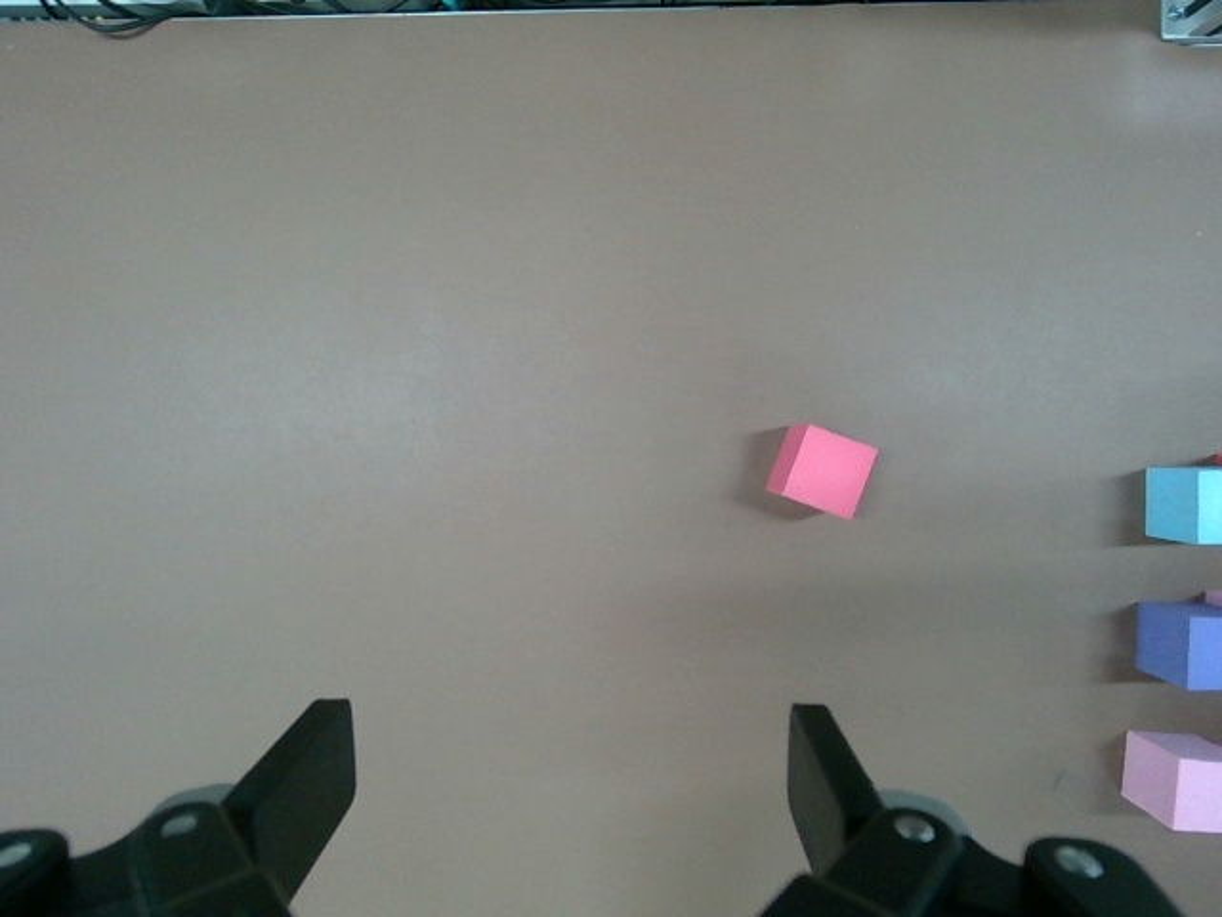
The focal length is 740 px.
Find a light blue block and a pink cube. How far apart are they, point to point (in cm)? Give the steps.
Light blue block: at (1180, 495), depth ≈ 61.3 cm
Pink cube: at (821, 469), depth ≈ 58.5 cm
Offset across the image ≈ 31.0 cm
Depth offset = 61.3 - 58.5 = 2.8 cm
Straight-line distance = sqrt(offset across the image^2 + depth offset^2) = sqrt(31.0^2 + 2.8^2) = 31.1 cm
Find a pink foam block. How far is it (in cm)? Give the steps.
Pixel: (1173, 772)
Opposite edges: (1170, 826), (1175, 735)
Span in the image = sqrt((1175 - 1170)^2 + (826 - 735)^2) = 91 px
Physical span ≈ 7.6 cm
Distance = focal length * physical span / span in the image = 740 * 7.6 / 91 = 61.8 cm
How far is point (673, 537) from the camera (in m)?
0.645
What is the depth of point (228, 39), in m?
0.625
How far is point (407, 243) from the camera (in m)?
0.633
